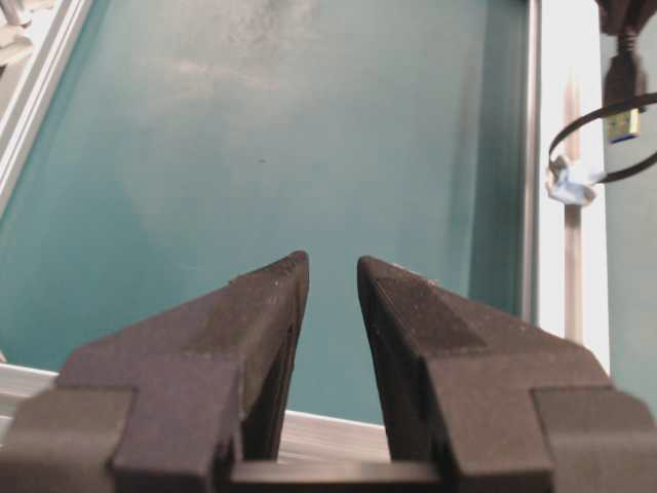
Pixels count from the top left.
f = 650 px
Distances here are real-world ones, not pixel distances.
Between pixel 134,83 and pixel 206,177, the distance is 0.069 meters.
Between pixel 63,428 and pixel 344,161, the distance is 0.272 meters.
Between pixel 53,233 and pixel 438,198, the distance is 0.184 meters.
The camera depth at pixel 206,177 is 0.320 meters.
